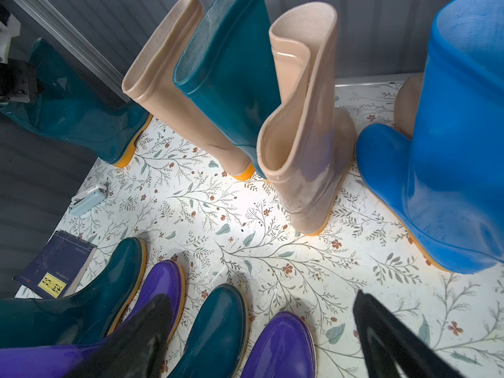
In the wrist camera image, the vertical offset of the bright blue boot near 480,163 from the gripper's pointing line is 0.036m up.
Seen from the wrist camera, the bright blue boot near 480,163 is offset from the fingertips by 0.143m right.
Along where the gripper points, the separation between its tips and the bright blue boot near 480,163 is 0.072m.
